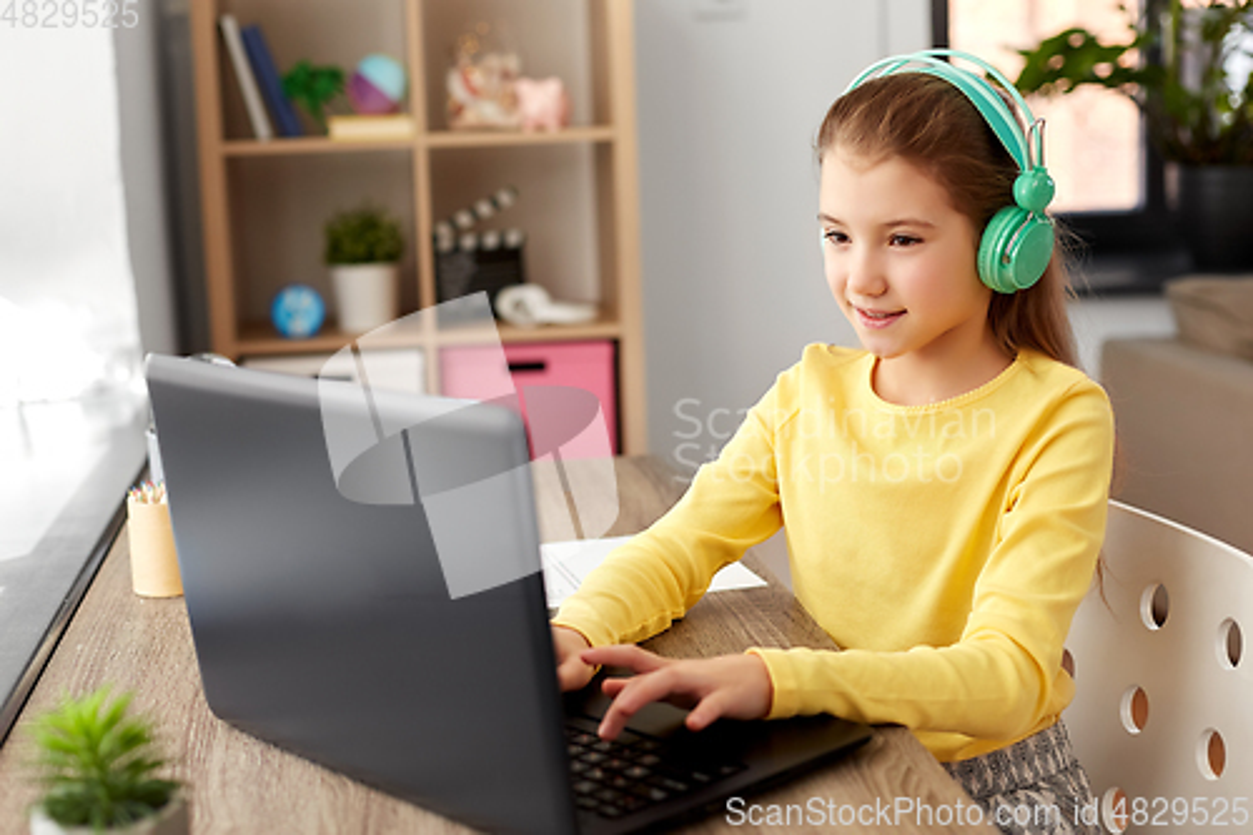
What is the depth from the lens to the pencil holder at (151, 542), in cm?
107.3
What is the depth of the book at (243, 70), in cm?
257.4
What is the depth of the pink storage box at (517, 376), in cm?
264.1
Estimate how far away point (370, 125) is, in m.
2.562
